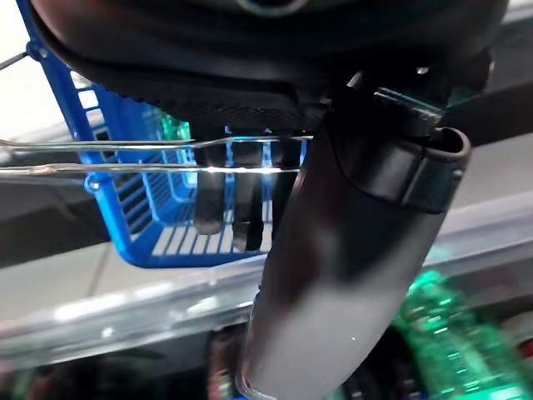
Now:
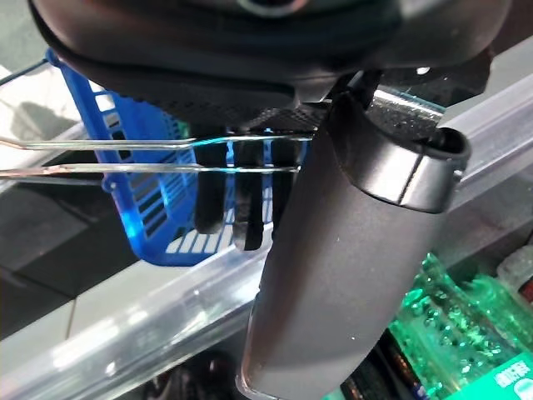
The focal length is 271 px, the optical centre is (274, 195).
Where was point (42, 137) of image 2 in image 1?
hidden
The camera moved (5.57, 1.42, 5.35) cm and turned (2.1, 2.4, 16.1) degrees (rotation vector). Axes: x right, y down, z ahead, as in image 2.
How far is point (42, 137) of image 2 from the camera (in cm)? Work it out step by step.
In image 1: hidden, so can't triangulate
Depth by eye ≈ 56.4 cm
